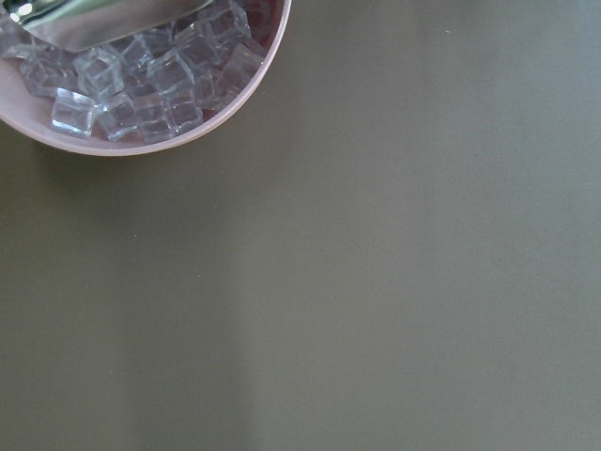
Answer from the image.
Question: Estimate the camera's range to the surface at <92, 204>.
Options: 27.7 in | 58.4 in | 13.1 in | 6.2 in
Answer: 13.1 in

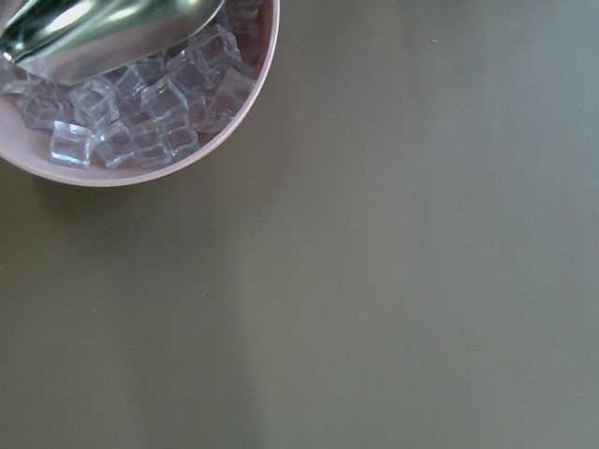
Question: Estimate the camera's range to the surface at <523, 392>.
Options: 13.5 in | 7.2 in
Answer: 13.5 in

